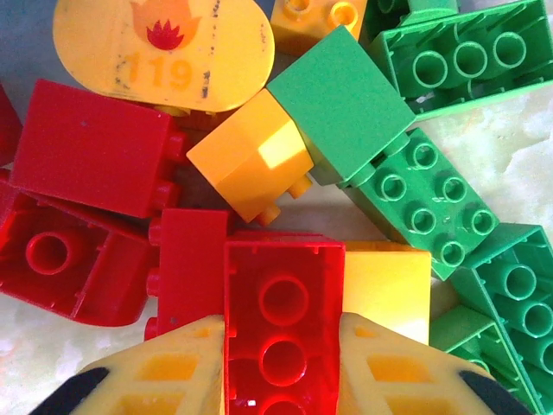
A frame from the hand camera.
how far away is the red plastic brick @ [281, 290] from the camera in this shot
3.5 in

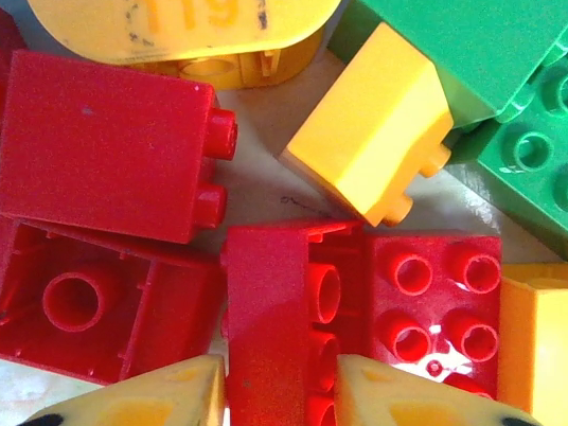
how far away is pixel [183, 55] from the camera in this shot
3.2 in

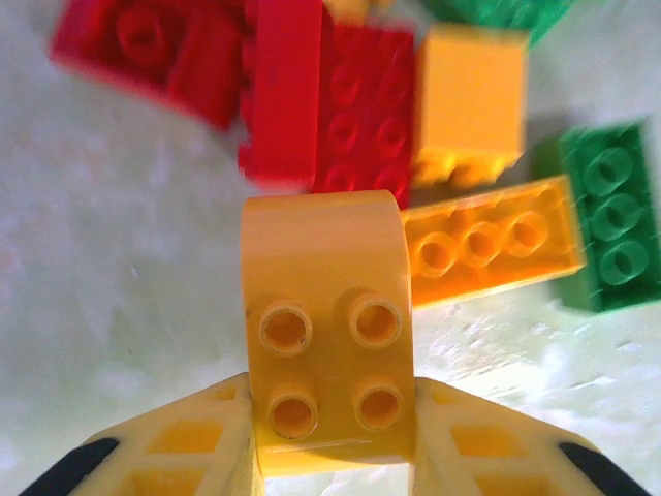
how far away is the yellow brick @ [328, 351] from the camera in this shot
3.0 in

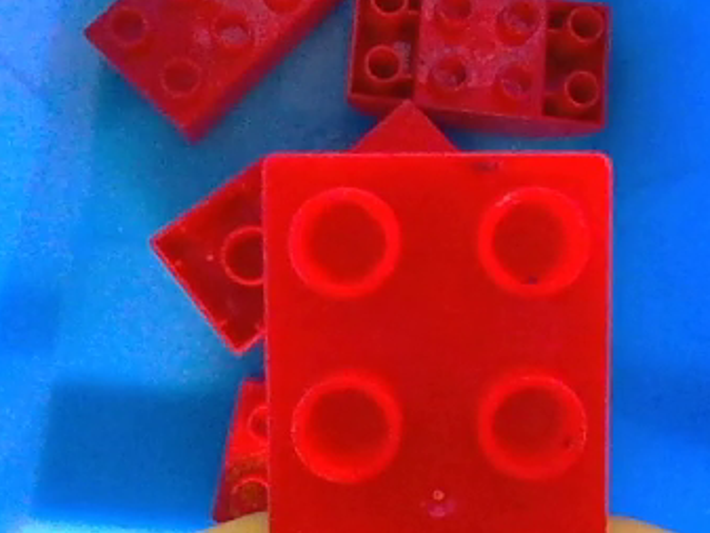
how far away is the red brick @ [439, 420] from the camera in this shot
2.9 in

